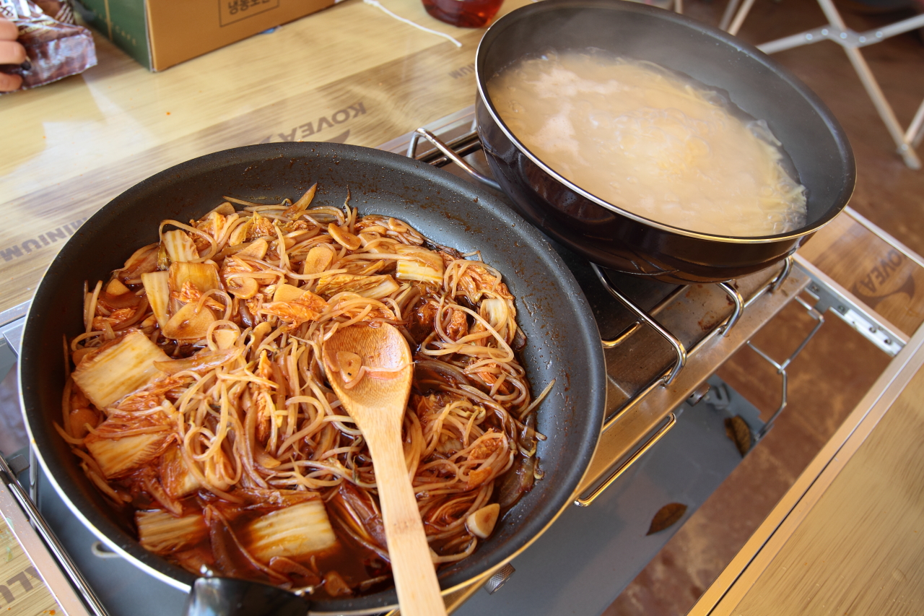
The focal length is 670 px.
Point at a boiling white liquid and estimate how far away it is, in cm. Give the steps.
Pixel: (649, 144)
Opposite edges: (494, 76), (804, 213)
Apparent size = sqrt((804 - 494)**2 + (213 - 76)**2) = 339 px
Real size ~ 20.3 cm
Depth = focal length * real size / apparent size = 670 * 20.3 / 339 = 40.1 cm
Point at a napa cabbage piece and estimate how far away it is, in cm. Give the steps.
Pixel: (118, 368)
Opposite edges: (81, 389), (159, 346)
Apparent size = sqrt((159 - 81)**2 + (389 - 346)**2) = 89 px
Real size ~ 4.1 cm
Depth = focal length * real size / apparent size = 670 * 4.1 / 89 = 30.9 cm
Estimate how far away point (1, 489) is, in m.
0.302
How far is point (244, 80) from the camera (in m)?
0.486
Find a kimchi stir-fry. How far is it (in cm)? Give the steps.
Pixel: (271, 409)
Opposite edges: (68, 379), (533, 409)
Apparent size = sqrt((533 - 68)**2 + (409 - 379)**2) = 466 px
Real size ~ 22.7 cm
Depth = focal length * real size / apparent size = 670 * 22.7 / 466 = 32.6 cm
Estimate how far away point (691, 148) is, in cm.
39.9
